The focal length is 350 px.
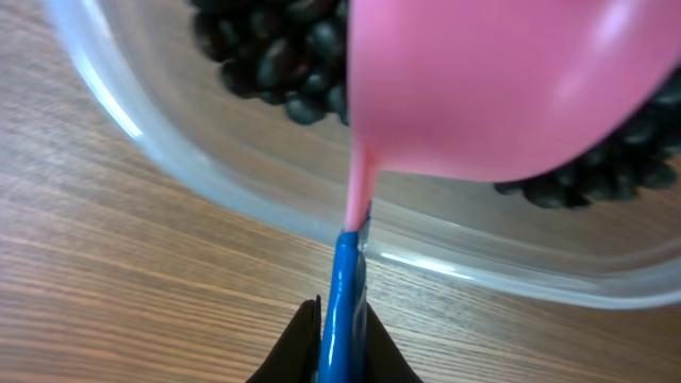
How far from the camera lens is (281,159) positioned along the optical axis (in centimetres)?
14.2

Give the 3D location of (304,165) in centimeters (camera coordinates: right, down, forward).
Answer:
(-1.3, -1.1, 14.4)

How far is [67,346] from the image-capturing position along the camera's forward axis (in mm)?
190

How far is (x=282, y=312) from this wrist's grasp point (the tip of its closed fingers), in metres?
0.102

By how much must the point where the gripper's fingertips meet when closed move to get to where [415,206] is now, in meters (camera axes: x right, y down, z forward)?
(0.036, -0.028, 0.063)

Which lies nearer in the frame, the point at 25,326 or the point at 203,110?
the point at 203,110

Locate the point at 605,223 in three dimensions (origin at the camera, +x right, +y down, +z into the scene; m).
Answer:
(0.135, 0.016, 0.171)

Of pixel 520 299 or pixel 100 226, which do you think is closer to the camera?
pixel 100 226

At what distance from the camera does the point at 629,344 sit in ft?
0.736

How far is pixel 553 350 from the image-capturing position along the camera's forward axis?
8.75 inches

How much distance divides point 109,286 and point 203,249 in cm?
5.5

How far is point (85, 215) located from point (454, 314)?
0.193 m

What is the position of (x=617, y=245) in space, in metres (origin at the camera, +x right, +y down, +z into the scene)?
(0.147, 0.028, 0.179)

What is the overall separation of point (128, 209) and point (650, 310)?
295mm

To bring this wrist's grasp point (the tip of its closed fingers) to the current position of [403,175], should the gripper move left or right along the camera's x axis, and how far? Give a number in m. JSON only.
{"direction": "right", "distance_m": 0.029}

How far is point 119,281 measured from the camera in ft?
0.554

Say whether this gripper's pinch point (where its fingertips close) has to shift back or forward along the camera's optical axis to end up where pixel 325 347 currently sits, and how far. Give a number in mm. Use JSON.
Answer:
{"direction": "back", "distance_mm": 28}

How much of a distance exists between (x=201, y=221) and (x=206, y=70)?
0.219ft

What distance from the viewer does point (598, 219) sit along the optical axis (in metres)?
0.169

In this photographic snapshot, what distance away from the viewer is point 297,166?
14.4 cm

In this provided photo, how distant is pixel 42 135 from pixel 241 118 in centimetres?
7.6

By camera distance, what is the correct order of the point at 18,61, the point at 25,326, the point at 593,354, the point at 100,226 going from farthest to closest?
the point at 593,354 → the point at 25,326 → the point at 100,226 → the point at 18,61

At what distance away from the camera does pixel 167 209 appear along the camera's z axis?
5.90 inches

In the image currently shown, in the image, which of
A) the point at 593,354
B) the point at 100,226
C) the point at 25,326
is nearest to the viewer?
the point at 100,226

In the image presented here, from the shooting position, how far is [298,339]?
0.069 m

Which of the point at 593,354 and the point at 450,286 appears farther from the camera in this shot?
the point at 593,354

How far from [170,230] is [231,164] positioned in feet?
0.148
